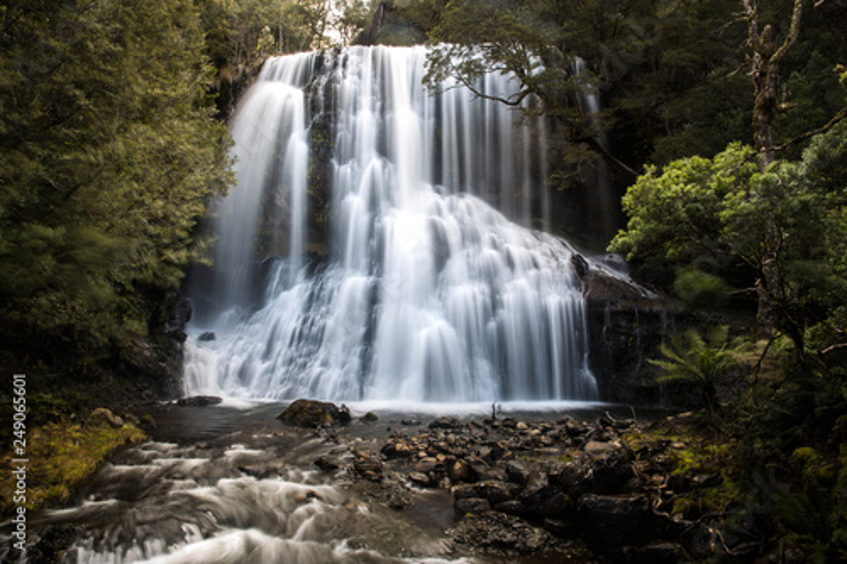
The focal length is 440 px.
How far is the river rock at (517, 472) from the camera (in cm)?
553.5
